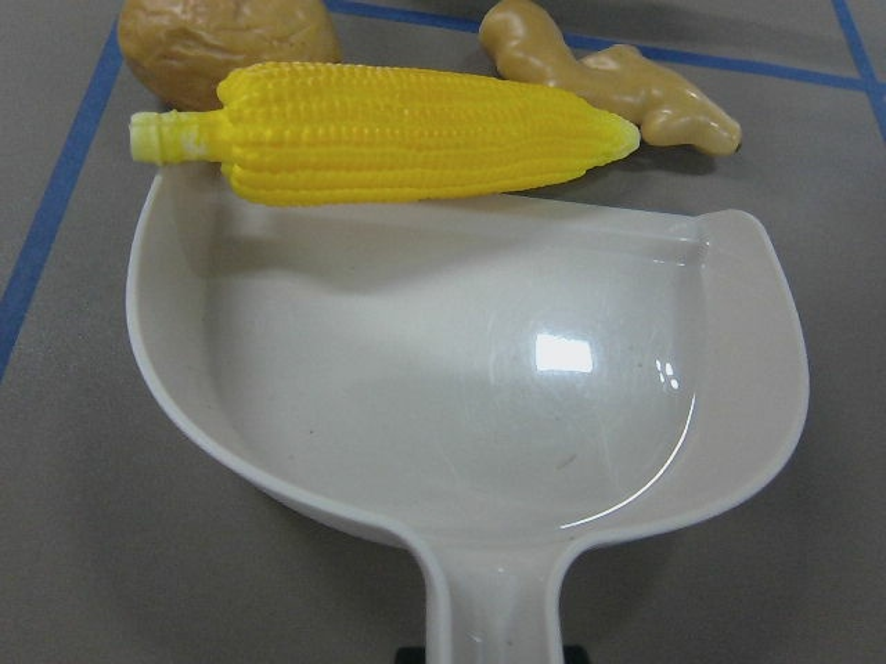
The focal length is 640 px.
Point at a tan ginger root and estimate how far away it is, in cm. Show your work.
Pixel: (521, 38)
Edge pixels: (482, 22), (740, 140)
Size in the image = sqrt((740 - 482)**2 + (140 - 22)**2) = 284 px
Physical size ~ 13.2 cm
Distance from the camera = focal length * physical size / size in the image = 640 * 13.2 / 284 = 29.7 cm
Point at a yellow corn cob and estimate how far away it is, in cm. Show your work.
Pixel: (302, 132)
Edge pixels: (384, 68), (384, 201)
Size in the image = 201 - 68 = 133 px
Physical size ~ 4.6 cm
Distance from the camera = focal length * physical size / size in the image = 640 * 4.6 / 133 = 22.1 cm
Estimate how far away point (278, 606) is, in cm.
20.1
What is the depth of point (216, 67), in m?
0.238
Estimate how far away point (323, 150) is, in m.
0.214
